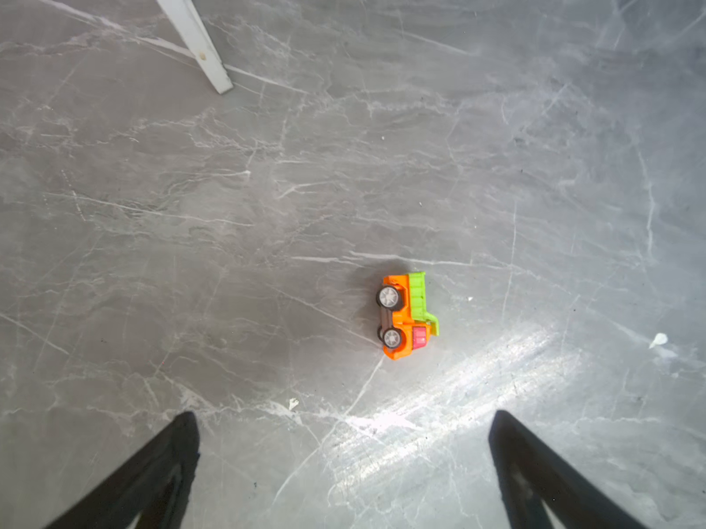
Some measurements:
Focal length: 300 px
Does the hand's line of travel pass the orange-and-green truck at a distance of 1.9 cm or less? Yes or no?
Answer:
No.
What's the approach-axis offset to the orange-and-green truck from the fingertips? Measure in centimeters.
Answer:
7.9 cm.
